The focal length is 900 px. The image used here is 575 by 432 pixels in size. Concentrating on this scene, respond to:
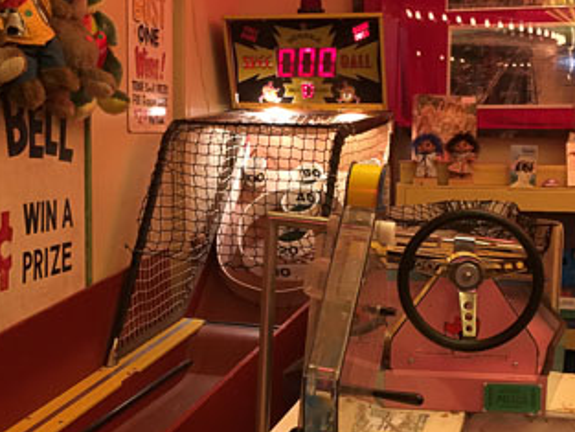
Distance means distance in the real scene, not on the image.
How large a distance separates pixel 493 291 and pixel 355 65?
2359 millimetres

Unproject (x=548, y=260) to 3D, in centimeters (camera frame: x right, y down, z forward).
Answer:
(62, 11, 216)

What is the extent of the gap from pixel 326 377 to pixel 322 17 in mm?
2932

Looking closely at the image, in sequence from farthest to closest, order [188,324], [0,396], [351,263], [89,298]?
[188,324]
[89,298]
[0,396]
[351,263]

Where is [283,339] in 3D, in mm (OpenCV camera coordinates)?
(-10, 327, 2379)

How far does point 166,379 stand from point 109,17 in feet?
4.06

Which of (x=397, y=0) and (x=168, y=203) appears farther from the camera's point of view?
(x=397, y=0)

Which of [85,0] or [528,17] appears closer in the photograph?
[85,0]

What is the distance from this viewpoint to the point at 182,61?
3.80 meters

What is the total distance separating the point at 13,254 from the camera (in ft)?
8.23

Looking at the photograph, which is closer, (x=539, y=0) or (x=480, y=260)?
(x=480, y=260)

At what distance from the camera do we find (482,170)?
390 cm

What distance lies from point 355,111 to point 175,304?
1.29 m

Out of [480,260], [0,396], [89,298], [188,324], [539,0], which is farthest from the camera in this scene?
[539,0]

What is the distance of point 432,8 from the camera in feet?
13.9

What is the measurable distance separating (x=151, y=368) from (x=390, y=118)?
1.44 meters

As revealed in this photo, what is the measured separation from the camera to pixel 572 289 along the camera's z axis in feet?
12.7

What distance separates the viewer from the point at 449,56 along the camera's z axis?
4.23m

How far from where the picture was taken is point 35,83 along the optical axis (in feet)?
7.79

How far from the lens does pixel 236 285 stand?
3.49 m

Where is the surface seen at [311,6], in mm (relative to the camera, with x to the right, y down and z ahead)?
(107, -948, 4118)

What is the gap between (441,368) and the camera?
1.83 metres

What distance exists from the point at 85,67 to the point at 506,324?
1.43 m
